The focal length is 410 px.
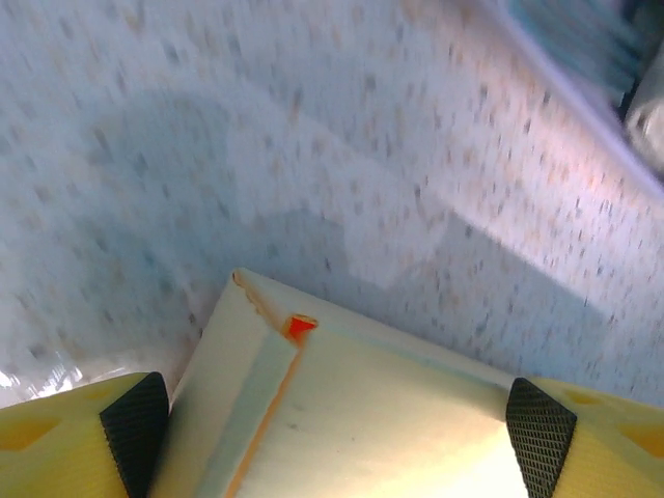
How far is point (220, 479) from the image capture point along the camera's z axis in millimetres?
69

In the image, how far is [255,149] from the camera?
0.105 meters

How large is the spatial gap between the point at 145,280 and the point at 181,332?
0.017 meters

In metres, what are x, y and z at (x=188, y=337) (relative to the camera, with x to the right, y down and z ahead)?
(-0.040, 0.025, 0.111)

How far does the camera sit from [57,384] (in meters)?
0.101

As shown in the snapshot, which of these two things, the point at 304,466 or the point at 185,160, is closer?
the point at 304,466

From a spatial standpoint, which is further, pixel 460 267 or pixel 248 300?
pixel 460 267

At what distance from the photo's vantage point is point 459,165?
13.0 cm

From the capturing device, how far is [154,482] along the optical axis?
85mm

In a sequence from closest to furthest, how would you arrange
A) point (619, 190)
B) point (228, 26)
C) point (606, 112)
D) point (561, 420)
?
point (561, 420), point (228, 26), point (606, 112), point (619, 190)

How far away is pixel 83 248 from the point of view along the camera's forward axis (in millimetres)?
96

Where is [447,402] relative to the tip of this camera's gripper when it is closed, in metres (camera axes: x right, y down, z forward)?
(0.024, -0.001, -0.007)

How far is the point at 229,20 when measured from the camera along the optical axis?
9.6cm

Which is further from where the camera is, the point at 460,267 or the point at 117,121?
the point at 460,267

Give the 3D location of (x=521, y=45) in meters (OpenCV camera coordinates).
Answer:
(0.055, -0.059, 0.116)

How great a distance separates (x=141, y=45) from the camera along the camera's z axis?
0.091 m

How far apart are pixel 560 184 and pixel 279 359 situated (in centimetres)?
13.0

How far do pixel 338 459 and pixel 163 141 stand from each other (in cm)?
8.1

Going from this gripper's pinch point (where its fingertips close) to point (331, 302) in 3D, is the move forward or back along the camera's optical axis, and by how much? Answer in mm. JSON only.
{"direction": "forward", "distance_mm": 31}

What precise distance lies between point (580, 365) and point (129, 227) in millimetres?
189

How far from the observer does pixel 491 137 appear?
131 mm

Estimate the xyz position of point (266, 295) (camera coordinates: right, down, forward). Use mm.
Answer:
(-13, 10, 83)

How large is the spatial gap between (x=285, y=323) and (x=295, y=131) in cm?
5.9

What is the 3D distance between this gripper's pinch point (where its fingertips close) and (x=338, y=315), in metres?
0.018

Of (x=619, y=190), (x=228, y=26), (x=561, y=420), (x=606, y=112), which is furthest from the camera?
(x=619, y=190)

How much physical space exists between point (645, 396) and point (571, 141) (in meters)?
0.151

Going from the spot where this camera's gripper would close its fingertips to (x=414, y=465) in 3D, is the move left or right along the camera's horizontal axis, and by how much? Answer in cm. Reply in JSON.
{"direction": "right", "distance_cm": 1.7}
